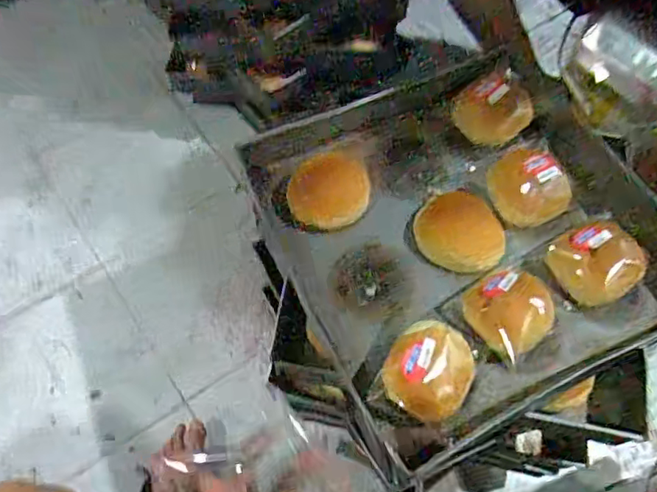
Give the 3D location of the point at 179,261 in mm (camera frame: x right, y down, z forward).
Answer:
(-288, 29, 1098)

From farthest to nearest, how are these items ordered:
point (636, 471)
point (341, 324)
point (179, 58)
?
point (179, 58)
point (636, 471)
point (341, 324)

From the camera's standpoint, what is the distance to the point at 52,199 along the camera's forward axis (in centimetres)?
118.6

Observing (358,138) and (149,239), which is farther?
(149,239)

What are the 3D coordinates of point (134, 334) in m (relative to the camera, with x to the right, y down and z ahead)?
(-0.350, 0.160, 1.026)

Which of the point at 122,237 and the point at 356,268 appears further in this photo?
the point at 122,237

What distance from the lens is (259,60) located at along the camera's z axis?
1209 millimetres

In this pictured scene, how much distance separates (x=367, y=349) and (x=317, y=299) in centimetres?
8.0

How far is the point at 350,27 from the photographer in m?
1.13

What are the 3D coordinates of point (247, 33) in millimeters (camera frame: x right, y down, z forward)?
(-171, -447, 1197)

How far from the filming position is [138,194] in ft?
3.89

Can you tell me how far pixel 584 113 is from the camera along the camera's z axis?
1.05m

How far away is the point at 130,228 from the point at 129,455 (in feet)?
1.45

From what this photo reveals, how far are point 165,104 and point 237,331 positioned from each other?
56.8 centimetres

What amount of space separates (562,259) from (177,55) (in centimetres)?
95.5

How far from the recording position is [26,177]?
1.21 meters

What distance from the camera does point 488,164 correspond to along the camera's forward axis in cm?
74.1

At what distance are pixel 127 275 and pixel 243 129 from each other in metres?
0.39

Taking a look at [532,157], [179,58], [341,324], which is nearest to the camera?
[341,324]

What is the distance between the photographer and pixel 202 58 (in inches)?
48.95

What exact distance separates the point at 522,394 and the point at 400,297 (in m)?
0.17

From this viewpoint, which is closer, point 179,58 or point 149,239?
point 149,239

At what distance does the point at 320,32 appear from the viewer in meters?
1.16
